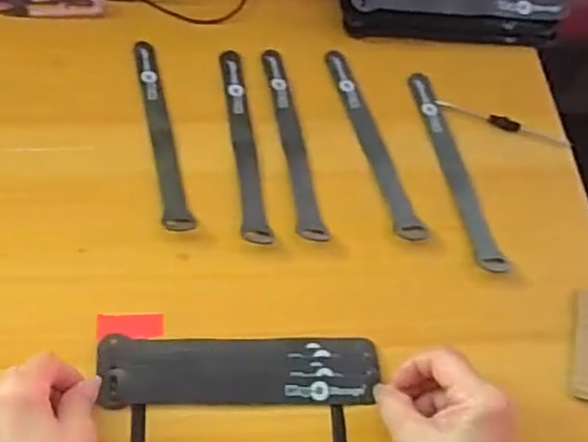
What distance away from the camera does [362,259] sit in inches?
20.63

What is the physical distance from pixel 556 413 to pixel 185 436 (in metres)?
0.265

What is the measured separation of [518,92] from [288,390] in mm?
352

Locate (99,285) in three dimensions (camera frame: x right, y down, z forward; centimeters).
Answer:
(-14.8, 4.9, 47.8)

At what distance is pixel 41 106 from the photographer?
0.541 m

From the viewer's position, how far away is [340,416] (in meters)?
0.458

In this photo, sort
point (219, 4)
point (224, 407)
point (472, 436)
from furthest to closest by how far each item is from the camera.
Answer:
1. point (219, 4)
2. point (224, 407)
3. point (472, 436)

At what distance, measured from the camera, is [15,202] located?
0.493 metres

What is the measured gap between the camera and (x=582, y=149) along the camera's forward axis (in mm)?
1552

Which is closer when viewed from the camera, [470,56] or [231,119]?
[231,119]

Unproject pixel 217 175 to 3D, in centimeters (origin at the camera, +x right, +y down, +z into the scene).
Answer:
(-6.3, -3.8, 53.3)

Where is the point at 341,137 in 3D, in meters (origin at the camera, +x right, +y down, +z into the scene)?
(0.038, -0.070, 0.568)

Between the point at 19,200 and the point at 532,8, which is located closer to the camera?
the point at 19,200

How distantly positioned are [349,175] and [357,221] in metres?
0.043

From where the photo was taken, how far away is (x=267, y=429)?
45.3 centimetres

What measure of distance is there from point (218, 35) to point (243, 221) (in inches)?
7.64

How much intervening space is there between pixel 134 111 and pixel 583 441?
0.425 metres

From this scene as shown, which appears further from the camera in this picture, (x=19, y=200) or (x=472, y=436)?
(x=19, y=200)

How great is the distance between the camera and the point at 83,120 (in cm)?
54.3

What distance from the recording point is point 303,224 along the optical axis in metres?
0.525

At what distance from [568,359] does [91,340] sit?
1.150 feet

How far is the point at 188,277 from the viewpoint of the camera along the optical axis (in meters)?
0.490

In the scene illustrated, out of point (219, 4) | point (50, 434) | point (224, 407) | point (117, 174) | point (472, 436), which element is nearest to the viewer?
point (50, 434)
